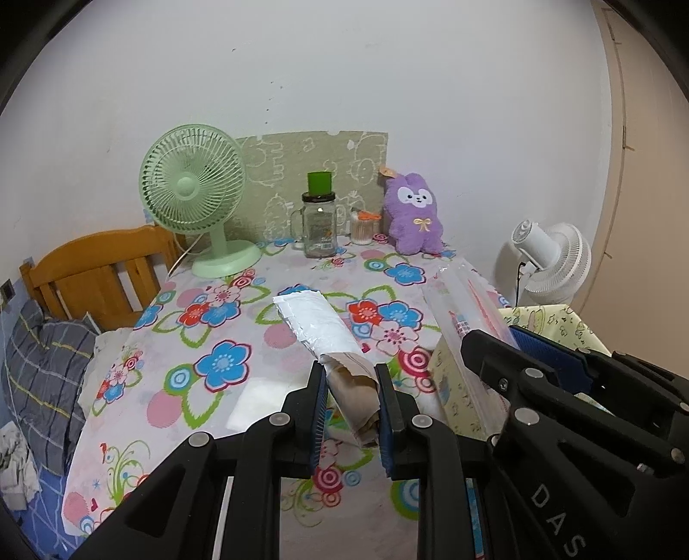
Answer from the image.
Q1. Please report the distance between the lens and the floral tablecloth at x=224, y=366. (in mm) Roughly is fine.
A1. 321

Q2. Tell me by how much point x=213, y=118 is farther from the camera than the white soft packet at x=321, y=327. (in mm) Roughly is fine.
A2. 346

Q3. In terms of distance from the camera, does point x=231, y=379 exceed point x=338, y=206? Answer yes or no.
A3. no

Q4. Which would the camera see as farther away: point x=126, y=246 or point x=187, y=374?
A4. point x=126, y=246

